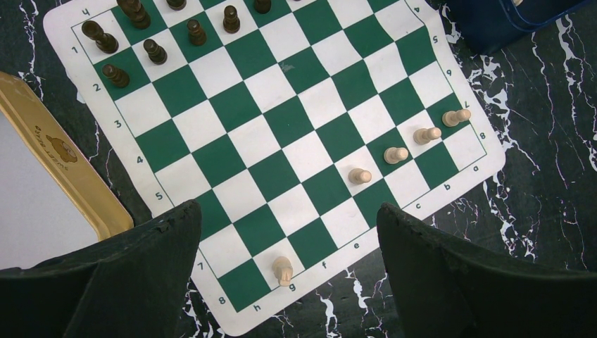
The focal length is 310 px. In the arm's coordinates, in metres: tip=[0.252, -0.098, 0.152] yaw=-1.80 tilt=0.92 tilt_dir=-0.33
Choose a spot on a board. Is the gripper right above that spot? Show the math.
Board: at (272, 108)
Spot straight below the gripper: (269, 196)
Offset right in the image ≈ 0.002 m
Offset up in the image ≈ 0.083 m
Image right, in the arm's axes = (cos(yaw), sin(yaw)) = (cos(-1.80), sin(-1.80)) = (-0.227, -0.974)
Image up, in the arm's axes = (-sin(yaw), cos(yaw)) = (0.974, -0.227)
Move = offset right × image right + offset up × image up = 0.002 × (-0.227, -0.974) + 0.083 × (0.974, -0.227) = (0.080, -0.021) m
Goal = tip + move = (0.252, -0.098) + (0.080, -0.021) = (0.332, -0.119) m
Length of the move = √(0.080² + (-0.021)²) = 0.083 m
Lined up (within 0.02 m)? 0.083 ≥ 0.02, so no
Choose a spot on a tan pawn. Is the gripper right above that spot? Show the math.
Tan pawn: at (453, 117)
Spot straight below the gripper: (269, 196)
Offset right in the image ≈ 0.178 m
Offset up in the image ≈ 0.077 m
Image right, in the arm's axes = (cos(yaw), sin(yaw)) = (cos(-1.80), sin(-1.80)) = (-0.227, -0.974)
Image up, in the arm's axes = (-sin(yaw), cos(yaw)) = (0.974, -0.227)
Move = offset right × image right + offset up × image up = 0.178 × (-0.227, -0.974) + 0.077 × (0.974, -0.227) = (0.035, -0.191) m
Goal = tip + move = (0.252, -0.098) + (0.035, -0.191) = (0.287, -0.289) m
Length of the move = √(0.035² + (-0.191)²) = 0.194 m
Lined up (within 0.02 m)? 0.194 ≥ 0.02, so no
